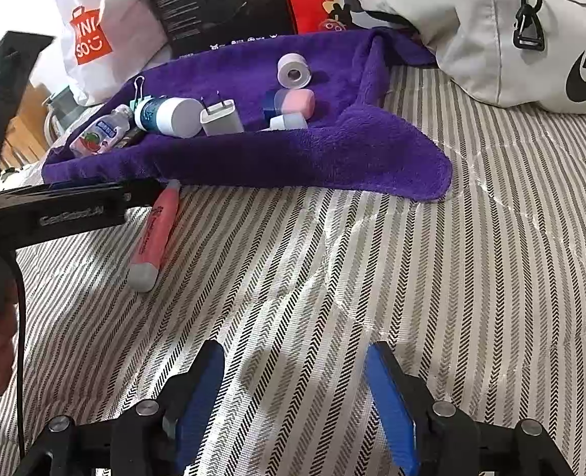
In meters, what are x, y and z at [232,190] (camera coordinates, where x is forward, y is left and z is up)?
(0.199, 0.039, 0.031)

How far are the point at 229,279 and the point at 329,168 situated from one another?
79 mm

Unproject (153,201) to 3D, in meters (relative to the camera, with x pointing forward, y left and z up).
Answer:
(0.205, 0.098, 0.027)

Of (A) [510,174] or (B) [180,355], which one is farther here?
(A) [510,174]

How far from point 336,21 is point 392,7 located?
129mm

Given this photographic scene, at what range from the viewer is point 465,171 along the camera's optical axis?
6.62 inches

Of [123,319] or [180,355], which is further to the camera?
[123,319]

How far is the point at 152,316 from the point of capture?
0.152m

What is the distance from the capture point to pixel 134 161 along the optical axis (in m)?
0.208

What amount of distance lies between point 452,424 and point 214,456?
95mm

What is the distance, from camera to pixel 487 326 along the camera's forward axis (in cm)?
11.1

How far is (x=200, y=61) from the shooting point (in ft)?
1.090

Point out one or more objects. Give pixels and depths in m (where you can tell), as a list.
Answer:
- grey bag [519,13]
- bed cover [493,277]: 0.123 m

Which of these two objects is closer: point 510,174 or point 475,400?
point 475,400

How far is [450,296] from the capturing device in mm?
123

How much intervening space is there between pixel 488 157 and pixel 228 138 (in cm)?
16.4

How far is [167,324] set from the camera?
14.7 centimetres

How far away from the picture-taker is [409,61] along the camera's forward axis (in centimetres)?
26.3
